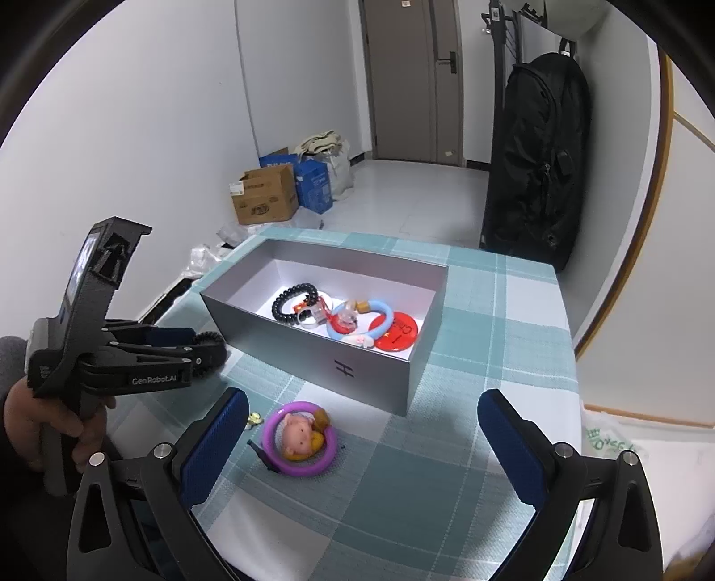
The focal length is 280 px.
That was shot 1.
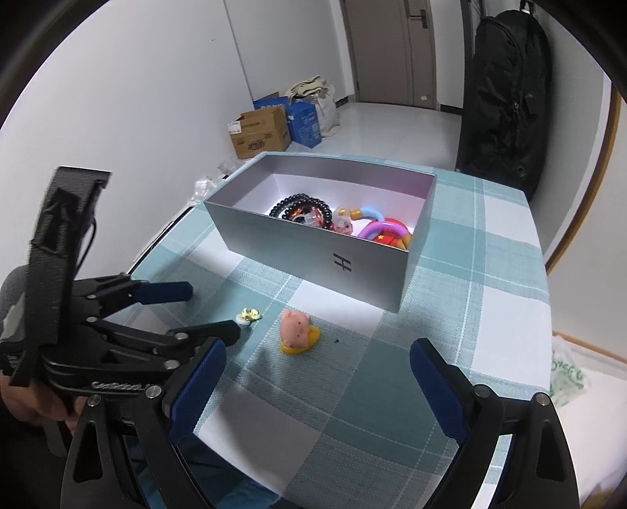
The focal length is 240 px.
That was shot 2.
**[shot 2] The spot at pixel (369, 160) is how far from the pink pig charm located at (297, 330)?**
27.8 centimetres

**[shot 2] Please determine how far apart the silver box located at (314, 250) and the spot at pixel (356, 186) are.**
9.5 centimetres or so.

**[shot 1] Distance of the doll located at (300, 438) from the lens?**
About 15.1 centimetres.

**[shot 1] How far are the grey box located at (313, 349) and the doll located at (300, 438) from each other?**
Looks like 5.6 centimetres.

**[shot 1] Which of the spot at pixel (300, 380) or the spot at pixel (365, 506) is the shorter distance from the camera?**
I'd say the spot at pixel (365, 506).

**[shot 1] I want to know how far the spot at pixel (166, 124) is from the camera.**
Roughly 66.4 centimetres.

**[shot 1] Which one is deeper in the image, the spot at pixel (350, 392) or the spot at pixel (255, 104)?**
The more distant is the spot at pixel (255, 104).

